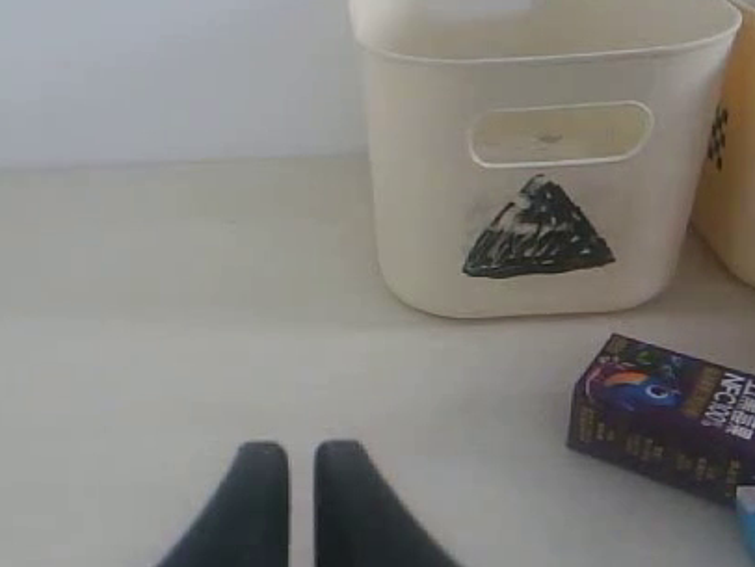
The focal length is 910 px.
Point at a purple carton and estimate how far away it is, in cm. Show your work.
Position in the image: (696, 417)
Edge pixels: (675, 487), (712, 362)
Apparent size = √((712 − 675)² + (487 − 362)²) = 130 px
True size ≈ 5.5 cm
Depth = focal length × true size ÷ apparent size = 910 × 5.5 ÷ 130 = 38.5 cm
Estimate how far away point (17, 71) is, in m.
0.677
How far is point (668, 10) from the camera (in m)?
0.521
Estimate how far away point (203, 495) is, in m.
0.393
